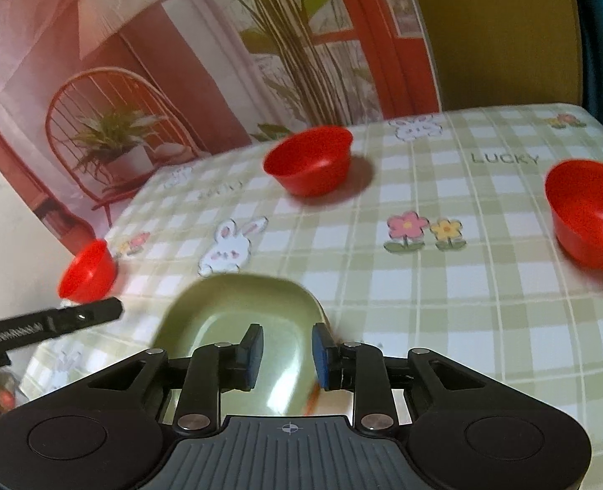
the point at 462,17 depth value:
37.0 cm
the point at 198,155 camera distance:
71.7 cm
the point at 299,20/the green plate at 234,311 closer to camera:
The green plate at 234,311
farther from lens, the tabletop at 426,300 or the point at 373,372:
The tabletop at 426,300
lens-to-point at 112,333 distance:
35.0 cm
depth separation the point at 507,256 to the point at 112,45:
21.5 cm
